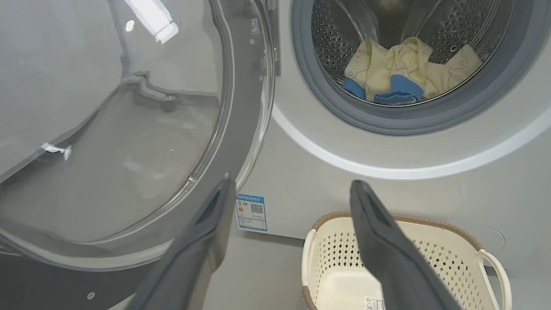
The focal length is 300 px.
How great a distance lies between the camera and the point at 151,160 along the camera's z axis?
0.31m

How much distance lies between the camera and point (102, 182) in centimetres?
27.3

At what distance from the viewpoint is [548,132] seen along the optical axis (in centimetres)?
39.7

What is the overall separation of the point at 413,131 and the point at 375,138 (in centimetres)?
6.2

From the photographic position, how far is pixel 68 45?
0.723 ft

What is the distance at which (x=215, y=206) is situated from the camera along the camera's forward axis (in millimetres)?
93

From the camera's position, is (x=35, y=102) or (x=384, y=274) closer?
(x=384, y=274)

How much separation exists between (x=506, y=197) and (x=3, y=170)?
63.9 cm

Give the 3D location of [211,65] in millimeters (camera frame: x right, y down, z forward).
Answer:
(-73, -102, 337)

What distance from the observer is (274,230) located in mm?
675

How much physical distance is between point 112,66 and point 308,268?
0.39 metres

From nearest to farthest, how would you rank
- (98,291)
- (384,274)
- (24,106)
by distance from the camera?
(384,274) < (24,106) < (98,291)

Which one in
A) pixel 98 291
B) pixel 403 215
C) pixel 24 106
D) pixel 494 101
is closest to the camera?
pixel 24 106

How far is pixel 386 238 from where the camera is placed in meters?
0.07

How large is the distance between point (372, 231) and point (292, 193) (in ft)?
1.71

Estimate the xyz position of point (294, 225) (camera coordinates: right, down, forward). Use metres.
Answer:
(0.041, 0.152, 0.650)

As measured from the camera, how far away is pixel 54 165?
0.774 feet

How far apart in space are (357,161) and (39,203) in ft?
1.46

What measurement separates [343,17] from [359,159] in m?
0.35

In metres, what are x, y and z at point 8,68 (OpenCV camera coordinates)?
(-0.177, -0.057, 0.197)

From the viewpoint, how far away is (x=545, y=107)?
393 millimetres

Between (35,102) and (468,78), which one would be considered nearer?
(35,102)

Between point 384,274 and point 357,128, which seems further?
point 357,128
